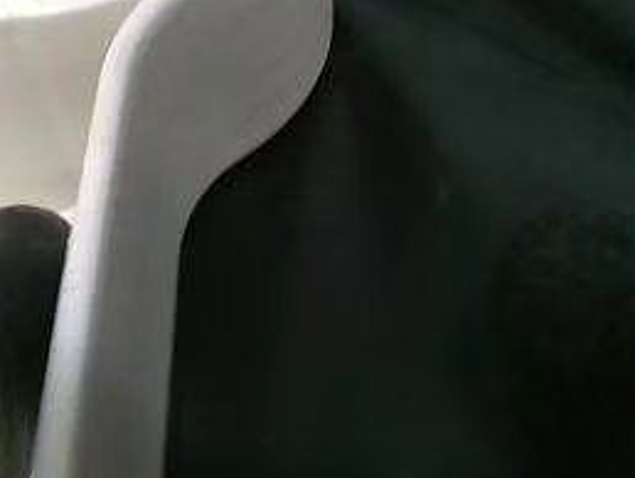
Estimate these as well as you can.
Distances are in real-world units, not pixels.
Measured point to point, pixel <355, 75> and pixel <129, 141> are 5 cm apart.
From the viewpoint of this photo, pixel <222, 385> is 11 cm away.
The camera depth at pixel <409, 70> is 12 cm.
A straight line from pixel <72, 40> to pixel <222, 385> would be 4 cm long.
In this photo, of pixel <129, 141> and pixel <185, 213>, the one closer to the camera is pixel <129, 141>.
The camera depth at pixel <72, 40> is 10 cm.
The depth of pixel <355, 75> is 13 cm.
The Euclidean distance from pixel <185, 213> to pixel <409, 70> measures 3 cm.
